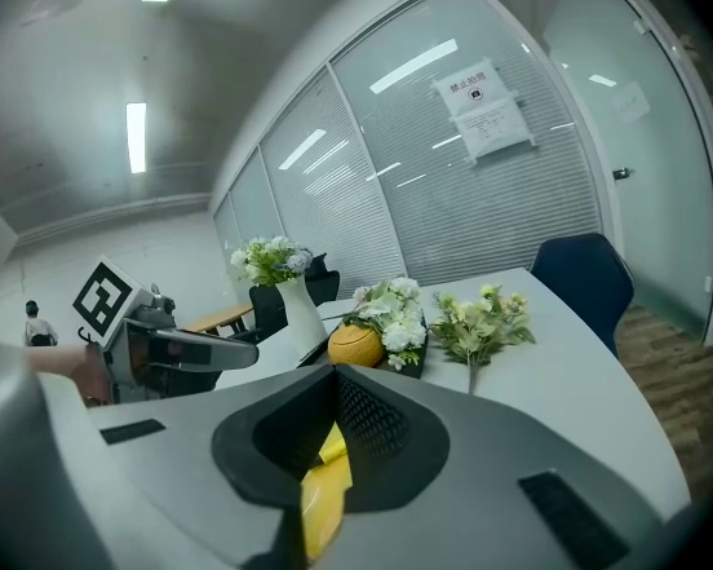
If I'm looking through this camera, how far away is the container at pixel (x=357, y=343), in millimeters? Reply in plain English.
Looking through the camera, the container at pixel (x=357, y=343) is about 308 mm away.
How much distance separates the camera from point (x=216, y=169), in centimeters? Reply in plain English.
From the viewpoint of this photo, point (x=216, y=169) is 247.2 cm away.
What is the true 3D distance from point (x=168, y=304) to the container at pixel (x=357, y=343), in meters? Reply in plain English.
From point (x=168, y=304) to the container at pixel (x=357, y=343) it is 0.267 m.
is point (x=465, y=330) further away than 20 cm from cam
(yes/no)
yes
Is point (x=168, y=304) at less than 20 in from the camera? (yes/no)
yes
